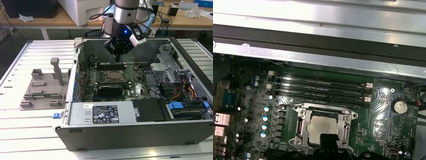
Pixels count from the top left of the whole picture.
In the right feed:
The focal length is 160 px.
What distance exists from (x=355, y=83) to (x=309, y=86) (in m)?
0.07

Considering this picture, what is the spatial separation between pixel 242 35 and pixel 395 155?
0.26m

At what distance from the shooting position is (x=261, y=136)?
0.24 metres

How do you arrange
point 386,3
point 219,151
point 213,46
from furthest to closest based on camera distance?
point 386,3
point 219,151
point 213,46

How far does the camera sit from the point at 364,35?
274mm

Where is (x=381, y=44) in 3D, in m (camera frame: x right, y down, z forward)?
(0.038, -0.022, 0.095)

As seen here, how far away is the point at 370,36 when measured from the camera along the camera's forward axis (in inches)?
10.75

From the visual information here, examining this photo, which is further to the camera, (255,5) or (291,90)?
(255,5)

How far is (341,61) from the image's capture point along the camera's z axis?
9.7 cm

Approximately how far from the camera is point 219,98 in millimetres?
236

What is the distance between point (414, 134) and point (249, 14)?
0.34m

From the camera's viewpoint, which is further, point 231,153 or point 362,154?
point 231,153

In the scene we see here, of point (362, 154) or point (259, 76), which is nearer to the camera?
point (362, 154)

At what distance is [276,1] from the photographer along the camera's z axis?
275 mm

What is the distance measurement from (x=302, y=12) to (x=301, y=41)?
0.20 metres

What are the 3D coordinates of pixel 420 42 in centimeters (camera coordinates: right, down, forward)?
(17.4, -6.5, 26.4)

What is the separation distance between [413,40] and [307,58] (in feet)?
0.81

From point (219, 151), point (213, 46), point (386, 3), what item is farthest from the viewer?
point (386, 3)

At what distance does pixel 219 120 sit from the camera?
0.23 m

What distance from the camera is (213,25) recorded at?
102 millimetres

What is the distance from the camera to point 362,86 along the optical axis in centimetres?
24.1

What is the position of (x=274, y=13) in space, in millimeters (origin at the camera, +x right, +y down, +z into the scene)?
(-82, -119, 275)

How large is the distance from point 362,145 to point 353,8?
232 millimetres
